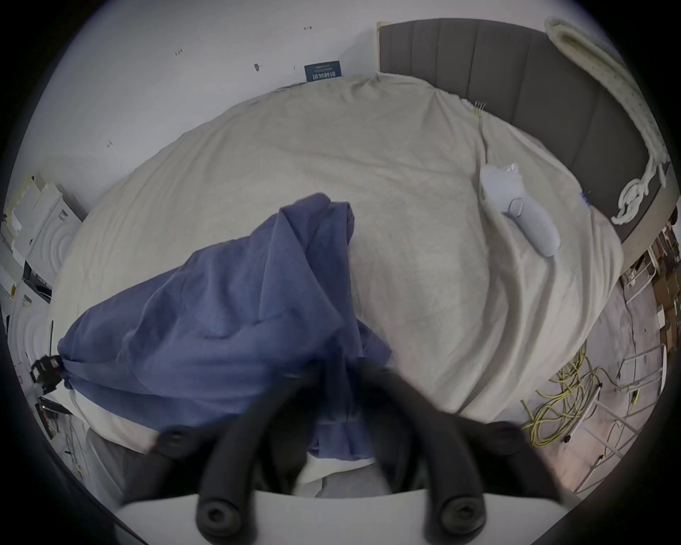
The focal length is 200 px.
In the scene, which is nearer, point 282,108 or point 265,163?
point 265,163

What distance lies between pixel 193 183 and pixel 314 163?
0.792 ft

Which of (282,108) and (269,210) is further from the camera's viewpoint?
(282,108)

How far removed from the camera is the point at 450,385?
0.393 ft

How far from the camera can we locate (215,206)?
0.782ft

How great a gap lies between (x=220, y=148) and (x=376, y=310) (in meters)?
0.47

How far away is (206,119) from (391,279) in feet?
3.96

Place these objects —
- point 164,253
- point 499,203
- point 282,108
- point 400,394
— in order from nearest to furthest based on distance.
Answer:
1. point 400,394
2. point 499,203
3. point 164,253
4. point 282,108

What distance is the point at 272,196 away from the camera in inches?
9.04

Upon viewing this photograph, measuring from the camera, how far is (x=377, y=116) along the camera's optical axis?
0.32m

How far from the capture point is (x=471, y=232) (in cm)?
17.8

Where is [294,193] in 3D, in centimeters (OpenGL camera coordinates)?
(-5.5, 9.5, -22.6)

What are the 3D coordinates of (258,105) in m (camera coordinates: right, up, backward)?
(-0.305, 0.616, -0.531)

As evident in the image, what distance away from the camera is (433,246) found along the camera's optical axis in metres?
0.17

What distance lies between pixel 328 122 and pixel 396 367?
40.7 cm

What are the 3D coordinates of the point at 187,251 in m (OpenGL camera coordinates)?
(-0.194, 0.027, -0.207)

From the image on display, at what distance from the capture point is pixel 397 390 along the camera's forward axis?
2.74 inches

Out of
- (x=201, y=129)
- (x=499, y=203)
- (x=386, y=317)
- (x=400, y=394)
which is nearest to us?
(x=400, y=394)

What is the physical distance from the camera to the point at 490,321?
0.13m

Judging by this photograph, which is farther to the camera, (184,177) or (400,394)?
(184,177)

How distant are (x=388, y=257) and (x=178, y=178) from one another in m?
0.46

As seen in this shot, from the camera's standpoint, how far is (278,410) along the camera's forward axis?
0.06m

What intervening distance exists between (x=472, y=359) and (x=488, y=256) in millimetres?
102
